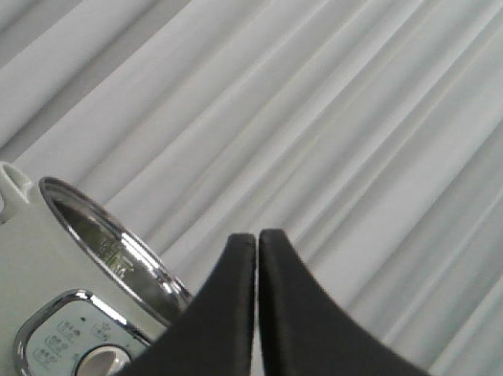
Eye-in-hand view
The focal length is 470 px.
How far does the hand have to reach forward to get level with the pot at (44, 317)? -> Approx. 18 centimetres
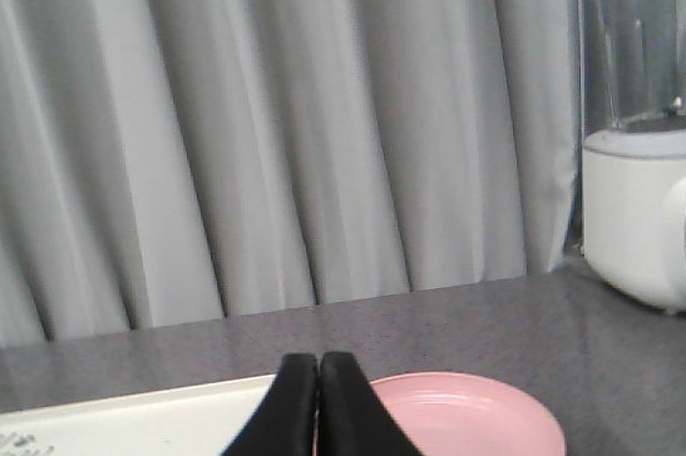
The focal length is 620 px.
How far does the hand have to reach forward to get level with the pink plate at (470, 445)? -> Approx. 29 centimetres
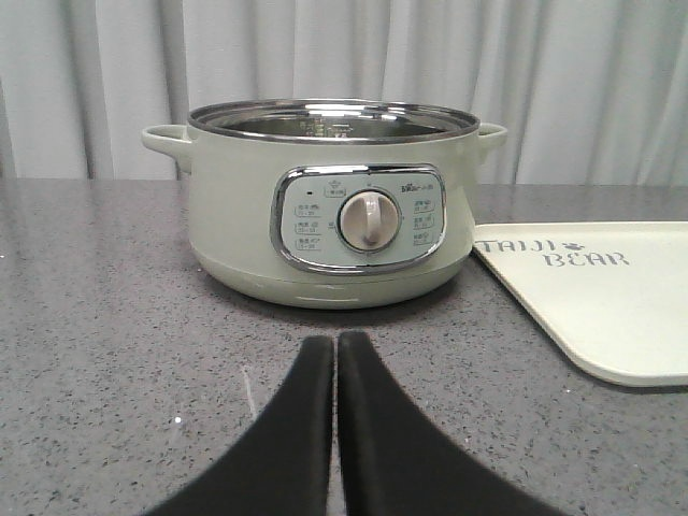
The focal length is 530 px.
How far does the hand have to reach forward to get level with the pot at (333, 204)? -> Approx. 22 centimetres
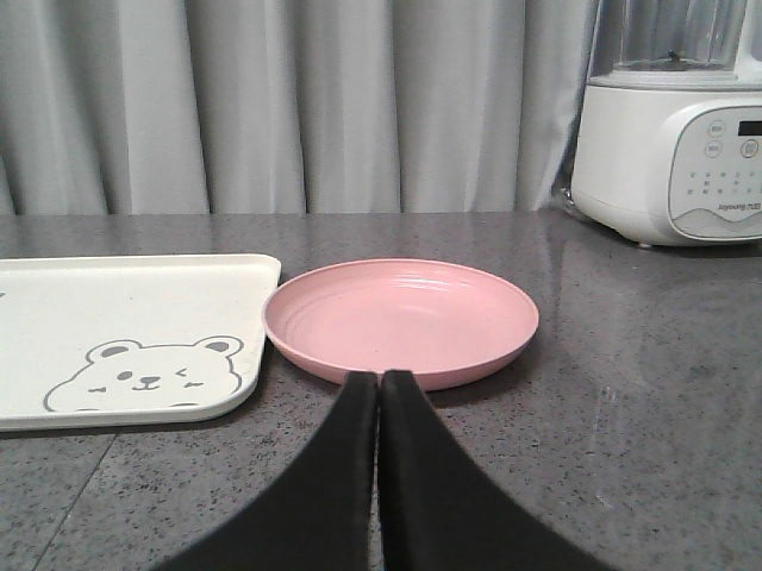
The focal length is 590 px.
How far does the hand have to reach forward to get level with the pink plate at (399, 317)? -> Approx. 32 centimetres
